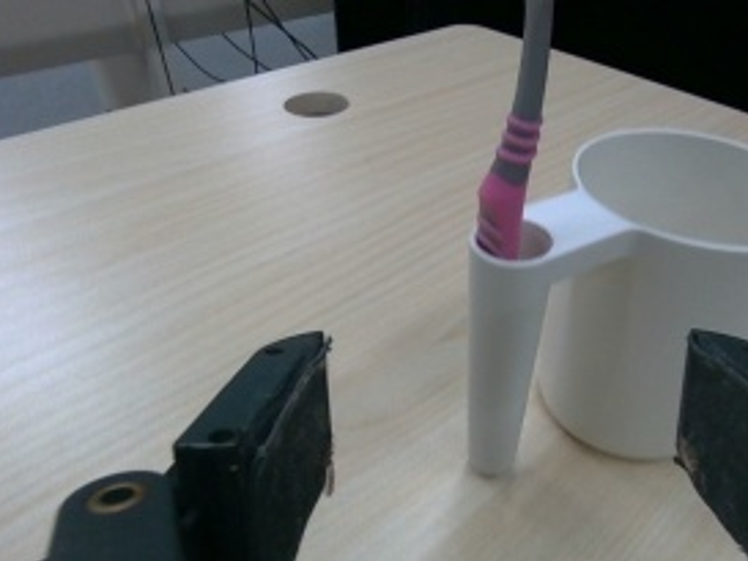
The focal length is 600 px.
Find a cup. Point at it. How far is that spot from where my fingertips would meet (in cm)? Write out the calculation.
Where the fingertips would meet: pixel (511, 368), depth ≈ 11.4 cm
Cup: pixel (667, 250), depth ≈ 15.4 cm
Ahead = object depth - fingertip depth = 15.4 - 11.4 = 4.0 cm
Right of the fingertips ≈ 4.4 cm
Down from the fingertips ≈ -2.8 cm
Distance = √(ahead² + right² + down²) = √(4.0² + 4.4² + (-2.8)²) = 6.6 cm
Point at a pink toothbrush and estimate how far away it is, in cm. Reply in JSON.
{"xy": [505, 181], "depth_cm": 13.3}
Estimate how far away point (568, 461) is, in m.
0.217
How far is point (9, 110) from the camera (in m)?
1.851
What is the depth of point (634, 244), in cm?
15.7
